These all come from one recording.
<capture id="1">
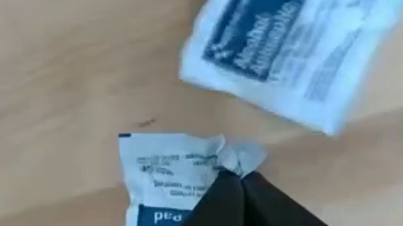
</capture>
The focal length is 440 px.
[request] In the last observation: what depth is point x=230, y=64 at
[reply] Depth: 11.5 cm.
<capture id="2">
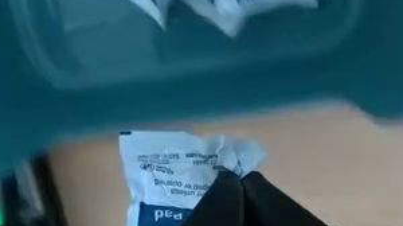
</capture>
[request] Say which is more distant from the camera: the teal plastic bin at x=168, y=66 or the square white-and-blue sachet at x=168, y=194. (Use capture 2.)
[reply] the teal plastic bin
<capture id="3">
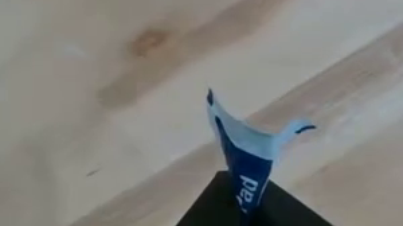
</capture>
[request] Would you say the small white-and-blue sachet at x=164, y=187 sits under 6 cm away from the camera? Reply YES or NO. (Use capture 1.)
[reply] NO.
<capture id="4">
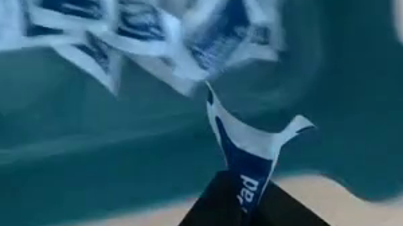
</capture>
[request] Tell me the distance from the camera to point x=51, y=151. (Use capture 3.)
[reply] 17.7 cm from the camera.
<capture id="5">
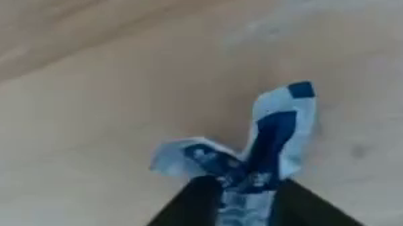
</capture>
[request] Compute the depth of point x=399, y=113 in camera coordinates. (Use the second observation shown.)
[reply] I'd estimate 15.4 cm.
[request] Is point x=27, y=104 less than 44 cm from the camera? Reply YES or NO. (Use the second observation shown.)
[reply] YES.
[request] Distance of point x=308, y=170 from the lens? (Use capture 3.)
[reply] 21.0 cm.
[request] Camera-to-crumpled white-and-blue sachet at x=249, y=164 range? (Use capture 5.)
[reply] Maybe 9.6 cm.
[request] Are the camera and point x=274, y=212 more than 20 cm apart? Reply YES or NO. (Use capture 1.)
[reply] NO.
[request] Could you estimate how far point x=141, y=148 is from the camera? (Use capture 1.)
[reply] Depth: 12.3 cm.
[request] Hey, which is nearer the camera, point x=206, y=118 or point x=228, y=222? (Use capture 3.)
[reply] Point x=228, y=222, it seems.
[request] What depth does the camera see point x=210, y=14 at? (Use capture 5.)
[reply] Roughly 8.5 cm from the viewpoint.
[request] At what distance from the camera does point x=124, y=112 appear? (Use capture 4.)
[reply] Roughly 20.3 cm from the viewpoint.
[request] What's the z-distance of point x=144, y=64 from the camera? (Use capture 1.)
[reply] Approximately 11.5 cm.
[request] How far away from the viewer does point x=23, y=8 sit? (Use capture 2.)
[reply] About 22.5 cm.
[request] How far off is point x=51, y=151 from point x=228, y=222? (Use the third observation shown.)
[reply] Roughly 12.0 cm in a straight line.
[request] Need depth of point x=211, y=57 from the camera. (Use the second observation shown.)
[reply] It's roughly 22.7 cm from the lens.
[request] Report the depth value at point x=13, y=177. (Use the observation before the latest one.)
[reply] 19.8 cm from the camera.
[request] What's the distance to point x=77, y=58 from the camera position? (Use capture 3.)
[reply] Roughly 16.4 cm.
